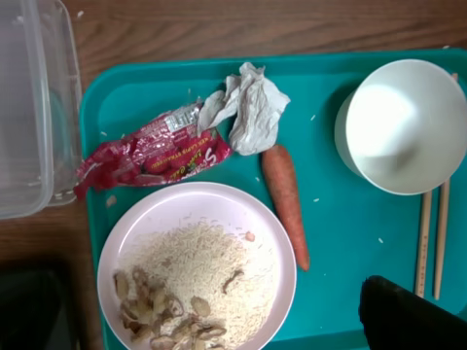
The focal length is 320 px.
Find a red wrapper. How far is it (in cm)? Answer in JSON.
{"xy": [161, 155], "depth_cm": 28.5}
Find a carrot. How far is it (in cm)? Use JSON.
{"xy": [278, 166], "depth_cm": 29.0}
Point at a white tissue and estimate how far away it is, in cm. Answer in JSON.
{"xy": [252, 98], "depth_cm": 25.3}
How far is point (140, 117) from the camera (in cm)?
29.9
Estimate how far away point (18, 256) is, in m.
0.30
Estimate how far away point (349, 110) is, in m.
0.27
